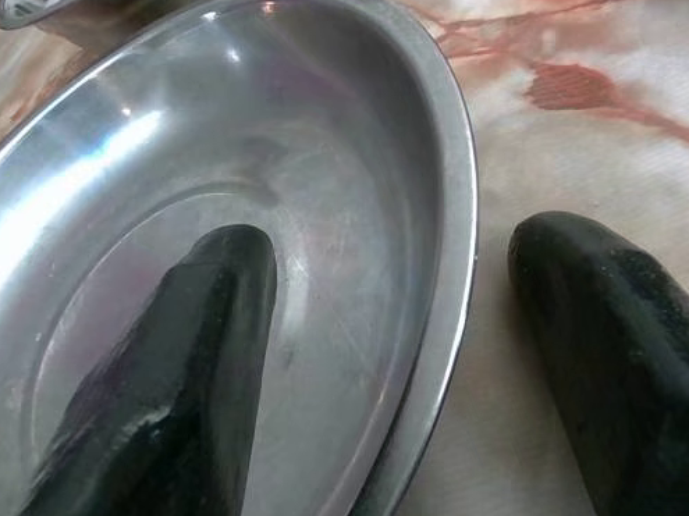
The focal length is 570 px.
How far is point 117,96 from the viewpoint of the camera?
7.50 inches

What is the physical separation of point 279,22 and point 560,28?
0.074 meters

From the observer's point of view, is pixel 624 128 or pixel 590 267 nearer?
pixel 590 267

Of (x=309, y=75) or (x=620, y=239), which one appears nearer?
(x=620, y=239)

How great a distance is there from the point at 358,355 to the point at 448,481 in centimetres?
3.1

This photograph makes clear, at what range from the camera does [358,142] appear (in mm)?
141

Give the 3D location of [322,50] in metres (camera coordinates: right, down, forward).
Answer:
(-0.006, -0.054, 0.147)

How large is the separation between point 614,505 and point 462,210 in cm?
4.4

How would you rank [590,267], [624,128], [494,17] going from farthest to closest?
[494,17]
[624,128]
[590,267]

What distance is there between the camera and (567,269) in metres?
0.076

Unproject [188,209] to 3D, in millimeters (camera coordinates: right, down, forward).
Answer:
(-47, -14, 173)

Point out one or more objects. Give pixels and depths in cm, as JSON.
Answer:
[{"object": "large steel plate", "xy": [212, 212], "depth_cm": 16.6}]

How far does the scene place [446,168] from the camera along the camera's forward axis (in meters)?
0.092

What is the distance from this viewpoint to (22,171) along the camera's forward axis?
190 millimetres

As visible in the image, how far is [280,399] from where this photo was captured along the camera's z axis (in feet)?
0.370

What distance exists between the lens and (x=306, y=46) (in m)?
0.151

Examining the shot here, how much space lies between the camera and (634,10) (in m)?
0.125

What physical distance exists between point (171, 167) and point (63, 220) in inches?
1.64
